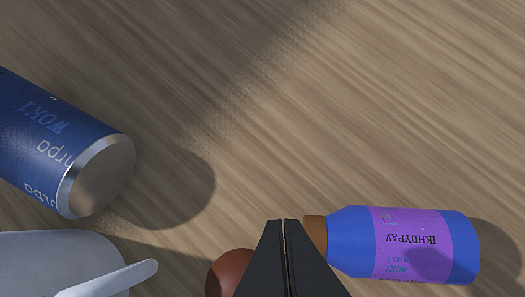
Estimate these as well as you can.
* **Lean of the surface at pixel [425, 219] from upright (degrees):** 45°
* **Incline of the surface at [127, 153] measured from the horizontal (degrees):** 90°
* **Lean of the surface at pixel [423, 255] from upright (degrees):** 79°
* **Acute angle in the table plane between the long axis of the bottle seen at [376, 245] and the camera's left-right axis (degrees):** 3°
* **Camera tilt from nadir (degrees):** 12°
